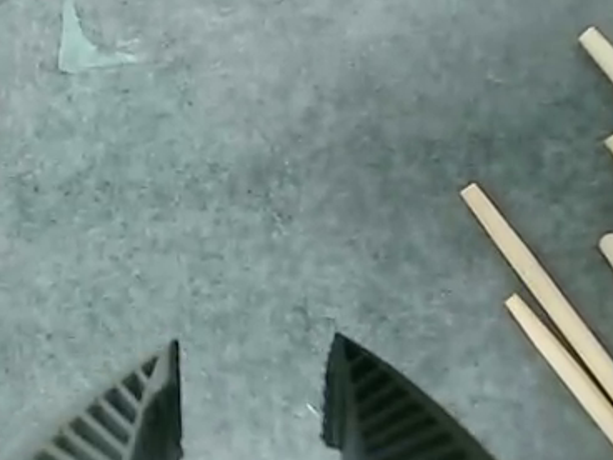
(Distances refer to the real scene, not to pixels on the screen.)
Distance of point x=353, y=195 relative to point x=45, y=332?
10.0 centimetres.
what is distance of point x=190, y=275 to the camera
21.5 centimetres.
Point x=64, y=357 is how far from point x=565, y=309?
14.1 centimetres.
What's the distance from my viewpoint to point x=120, y=125?
21.9 centimetres.
depth from camera for point x=64, y=357
21.8 centimetres.
